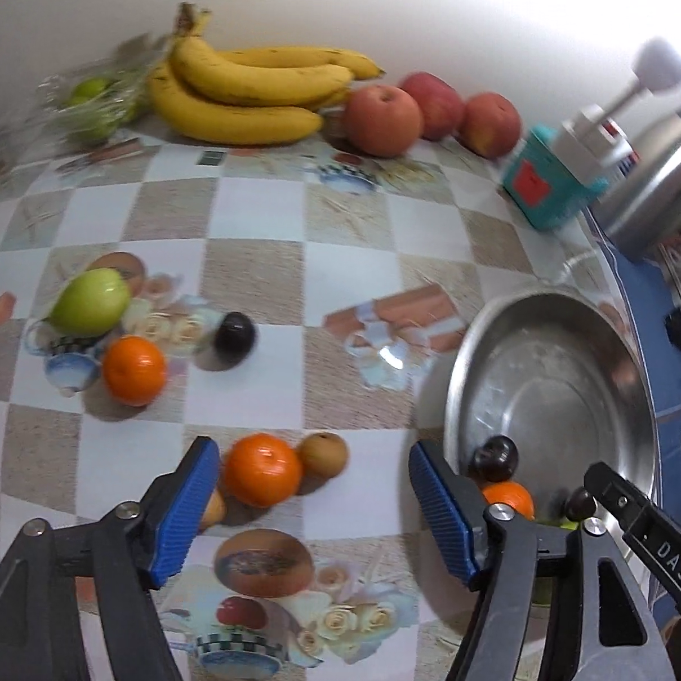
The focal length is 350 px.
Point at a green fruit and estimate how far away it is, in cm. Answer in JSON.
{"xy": [93, 302], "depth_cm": 16.8}
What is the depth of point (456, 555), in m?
0.07
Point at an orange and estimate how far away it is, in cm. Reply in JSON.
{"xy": [262, 470], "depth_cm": 15.0}
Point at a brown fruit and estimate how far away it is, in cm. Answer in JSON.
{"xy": [321, 452], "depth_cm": 16.4}
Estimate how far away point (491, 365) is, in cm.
21.4
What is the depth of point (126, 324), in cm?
19.8
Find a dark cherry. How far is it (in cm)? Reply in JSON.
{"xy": [237, 335], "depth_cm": 18.1}
